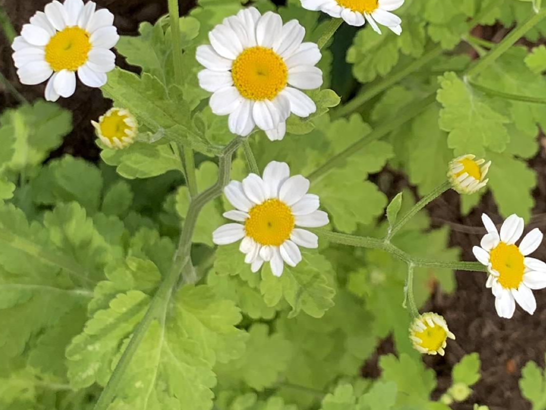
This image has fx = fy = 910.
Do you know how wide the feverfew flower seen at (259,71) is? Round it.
2 cm
